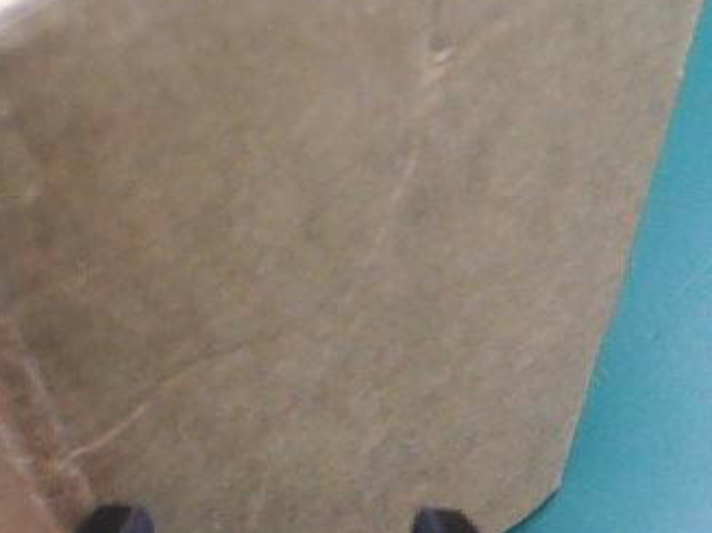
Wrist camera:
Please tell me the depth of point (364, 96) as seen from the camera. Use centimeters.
The distance from the camera to point (364, 96) is 11.5 centimeters.
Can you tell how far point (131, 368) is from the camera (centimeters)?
Point (131, 368) sits 11.2 centimeters from the camera.
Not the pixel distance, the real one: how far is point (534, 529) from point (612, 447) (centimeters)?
The 3D distance between point (534, 529) and point (612, 447) comes to 2.6 centimeters.
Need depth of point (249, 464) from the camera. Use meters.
In camera coordinates, point (249, 464) has a depth of 0.141 meters.
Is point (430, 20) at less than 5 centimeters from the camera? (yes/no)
no
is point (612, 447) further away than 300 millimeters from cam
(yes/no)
no
